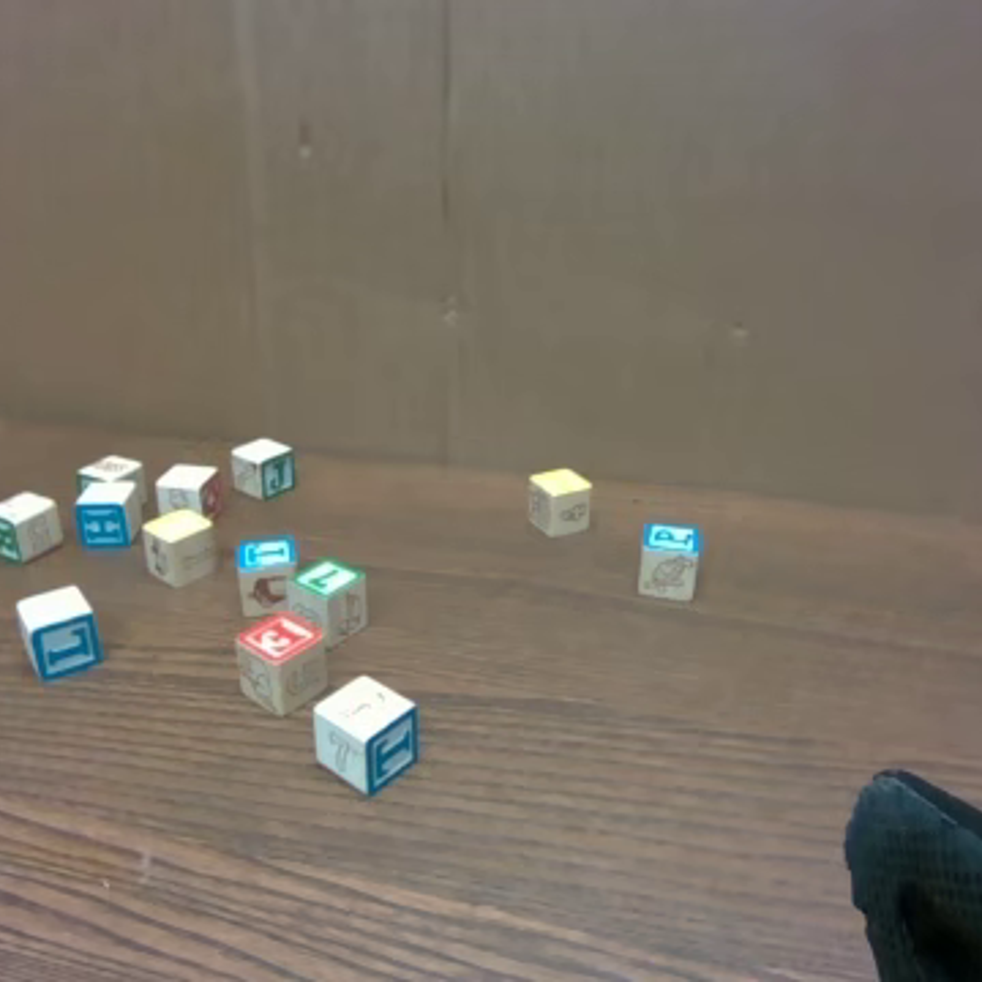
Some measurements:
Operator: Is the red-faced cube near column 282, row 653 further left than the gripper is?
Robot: Yes.
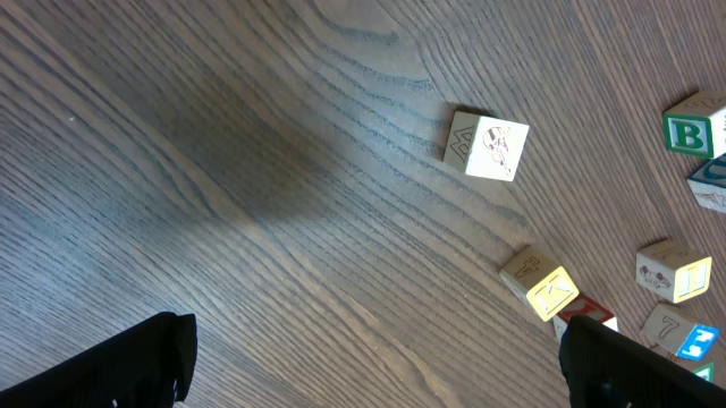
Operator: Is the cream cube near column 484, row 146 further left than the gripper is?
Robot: No.
